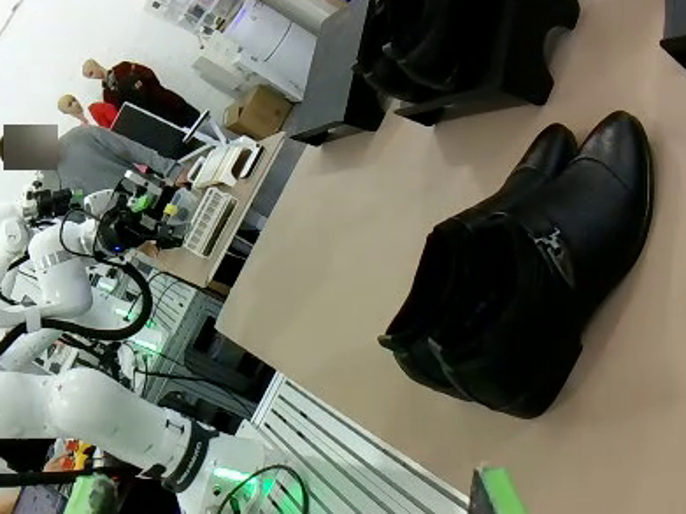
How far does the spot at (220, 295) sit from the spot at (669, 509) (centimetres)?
192.3 cm

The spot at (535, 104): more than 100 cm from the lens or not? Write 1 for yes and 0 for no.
0

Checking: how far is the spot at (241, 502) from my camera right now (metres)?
1.002 m

